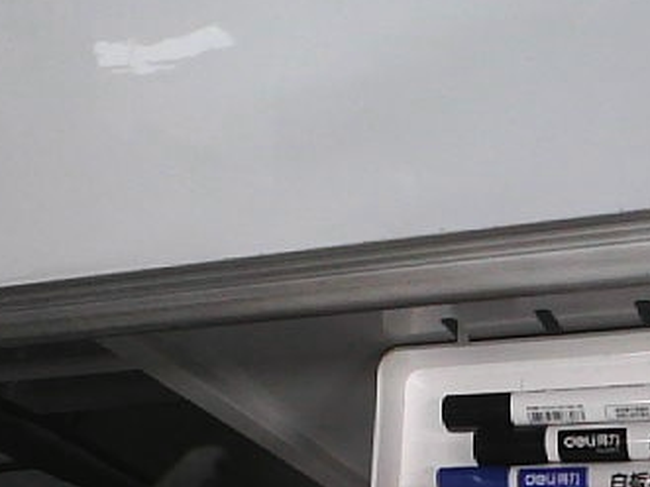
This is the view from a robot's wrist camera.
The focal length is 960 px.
[request] I'd like the distance from the camera to the surface at (52, 207). Give it in inches.
[reply] 12.1 in
[request] Would you say the surface at (440, 397) or the surface at (535, 281) is farther from the camera?
[reply] the surface at (440, 397)
[request] Taking the surface at (621, 474) as the closer one, how much farther is the surface at (61, 442) in inches?
[reply] 8.5 in
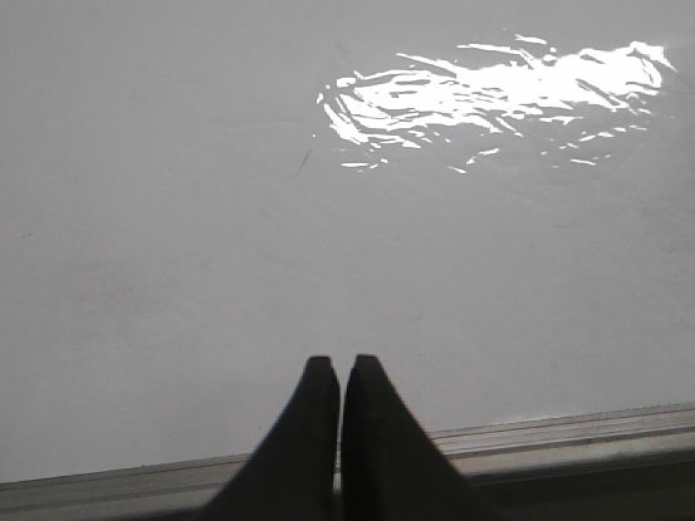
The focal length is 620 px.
[request] I'd like the distance from the camera to the surface at (377, 320). Give it in inches.
[reply] 10.2 in
[request] Would you say the surface at (76, 73) or the surface at (520, 401) is farther from the camera?
[reply] the surface at (76, 73)
[request] Taking the surface at (312, 428) as the closer one, how much farther is the surface at (576, 52) in inches?
[reply] 8.2 in
